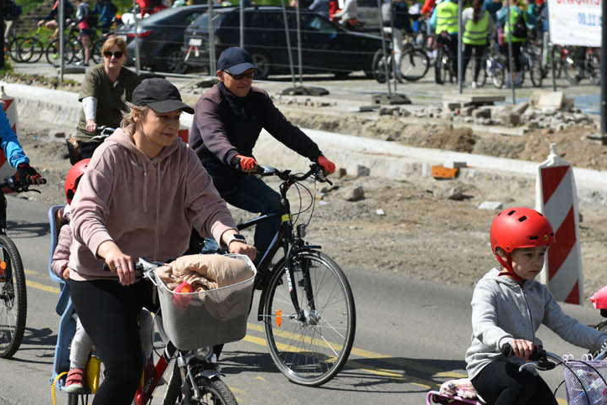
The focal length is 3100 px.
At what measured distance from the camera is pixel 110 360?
1114 centimetres

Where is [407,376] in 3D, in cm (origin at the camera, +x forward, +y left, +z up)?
(1747, -59, -98)

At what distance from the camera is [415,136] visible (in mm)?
41725

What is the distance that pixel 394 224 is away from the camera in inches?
1228

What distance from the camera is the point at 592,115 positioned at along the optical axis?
44115 mm

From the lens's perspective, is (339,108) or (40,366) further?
(339,108)

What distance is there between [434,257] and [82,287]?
615 inches

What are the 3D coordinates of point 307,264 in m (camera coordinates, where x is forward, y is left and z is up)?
(17.64, -0.02, -0.35)

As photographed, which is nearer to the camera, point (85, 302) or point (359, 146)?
point (85, 302)

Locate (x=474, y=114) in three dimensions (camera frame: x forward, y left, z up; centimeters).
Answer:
(4640, -254, 131)

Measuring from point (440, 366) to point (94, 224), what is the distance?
7.26 metres

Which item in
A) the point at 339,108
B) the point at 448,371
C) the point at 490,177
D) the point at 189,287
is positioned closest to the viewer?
the point at 189,287

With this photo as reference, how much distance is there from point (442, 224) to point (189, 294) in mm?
20773

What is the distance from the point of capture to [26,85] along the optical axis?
60.1m

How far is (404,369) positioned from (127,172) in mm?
6736

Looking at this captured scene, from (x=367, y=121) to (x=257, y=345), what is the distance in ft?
86.1

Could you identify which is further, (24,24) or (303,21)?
(24,24)

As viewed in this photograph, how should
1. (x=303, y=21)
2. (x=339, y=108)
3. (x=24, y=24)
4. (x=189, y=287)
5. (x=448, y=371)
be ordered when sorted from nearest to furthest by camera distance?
(x=189, y=287) → (x=448, y=371) → (x=339, y=108) → (x=303, y=21) → (x=24, y=24)

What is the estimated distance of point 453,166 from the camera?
1409 inches

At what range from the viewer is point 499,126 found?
43559 mm

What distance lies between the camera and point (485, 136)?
40980 millimetres

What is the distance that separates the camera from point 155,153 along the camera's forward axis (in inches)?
446

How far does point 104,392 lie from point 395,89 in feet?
146
